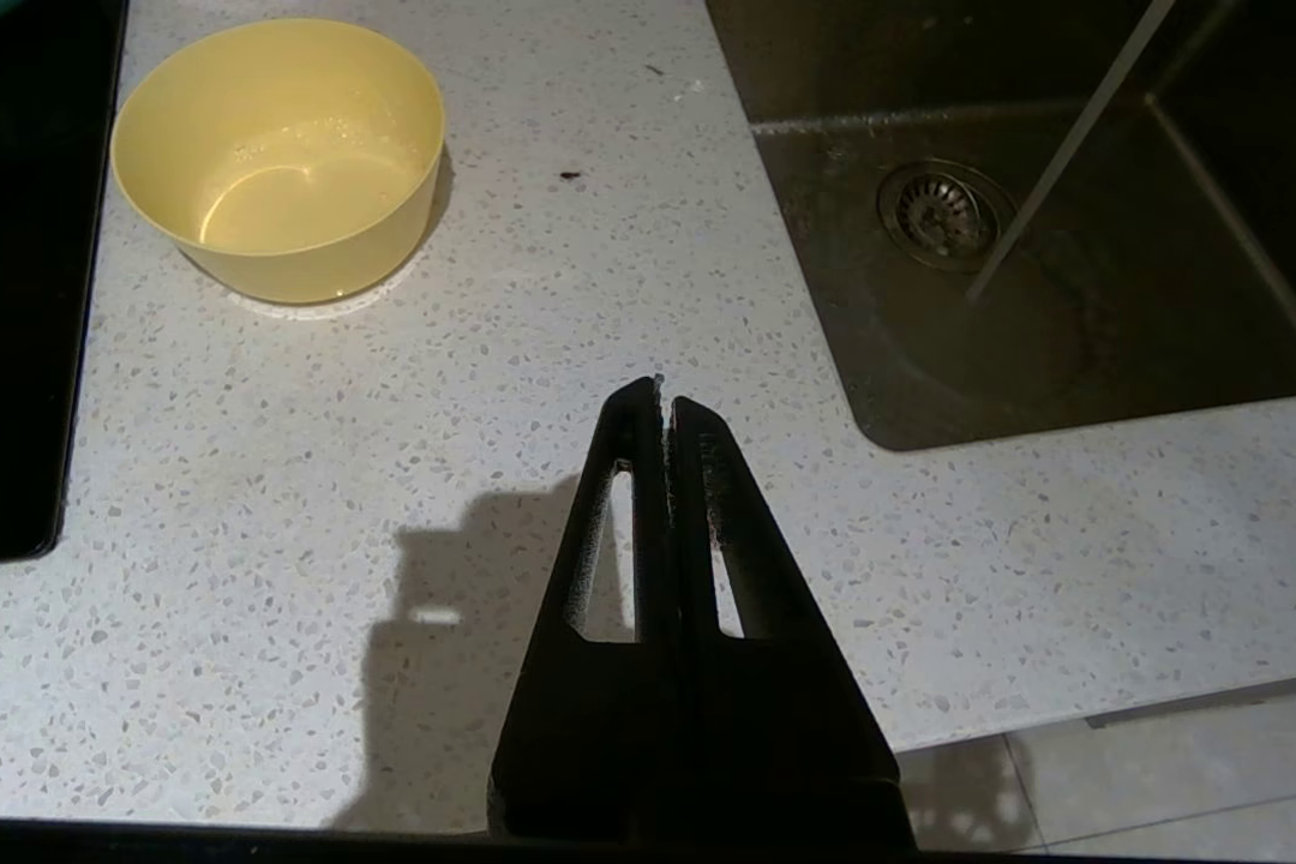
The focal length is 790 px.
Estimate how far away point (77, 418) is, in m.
0.292
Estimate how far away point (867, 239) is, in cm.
62.2
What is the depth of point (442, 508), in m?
0.287
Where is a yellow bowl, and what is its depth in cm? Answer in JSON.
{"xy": [280, 155], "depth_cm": 34.8}
